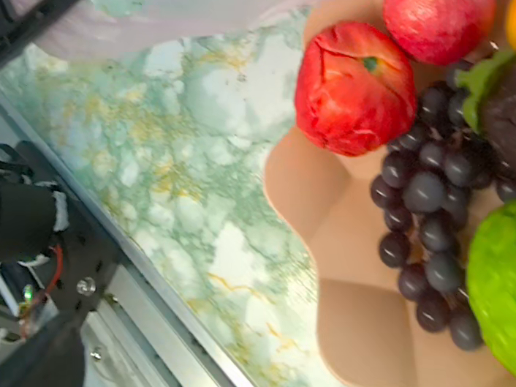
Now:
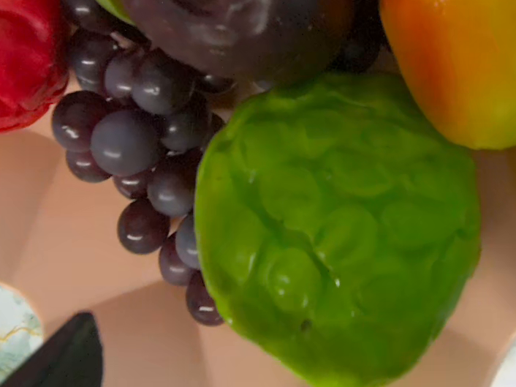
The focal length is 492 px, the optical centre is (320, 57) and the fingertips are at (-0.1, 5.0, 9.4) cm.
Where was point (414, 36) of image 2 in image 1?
out of view
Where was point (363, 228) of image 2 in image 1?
out of view
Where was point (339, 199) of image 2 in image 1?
out of view
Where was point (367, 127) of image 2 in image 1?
out of view
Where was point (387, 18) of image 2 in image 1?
out of view
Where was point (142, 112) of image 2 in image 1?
[445, 178]
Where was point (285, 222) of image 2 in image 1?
out of view
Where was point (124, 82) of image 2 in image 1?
[433, 157]
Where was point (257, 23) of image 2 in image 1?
out of view
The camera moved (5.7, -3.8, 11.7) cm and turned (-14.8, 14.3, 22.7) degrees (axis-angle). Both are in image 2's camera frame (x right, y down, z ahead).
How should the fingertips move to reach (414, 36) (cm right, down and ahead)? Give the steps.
In image 1: out of view, so can't triangulate
Estimated depth ≈ 10.1 cm
Right of the camera = (x - centre x) × depth / focal length = (414 - 320) × 10.1 / 492 = 1.9 cm
Down from the camera = (y - centre y) × depth / focal length = (36 - 57) × 10.1 / 492 = -0.4 cm
From the fingertips = (right, down, depth) - fingertips = (1.9, -0.4, 10.1) - (-0.1, 5.0, 9.4) = (2.0, -5.4, 0.7) cm
If I closed now, would that point be between the fingertips? no
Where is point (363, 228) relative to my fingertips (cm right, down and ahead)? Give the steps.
In image 1: out of view, so can't triangulate
Estimated depth ≈ 10.2 cm
Right of the camera ≈ 0.9 cm
Down from the camera ≈ 3.3 cm
From the fingertips = (right, down, depth) - fingertips = (0.9, 3.3, 10.2) - (-0.1, 5.0, 9.4) = (1.0, -1.7, 0.8) cm
If I closed now, would that point be between the fingertips? maybe
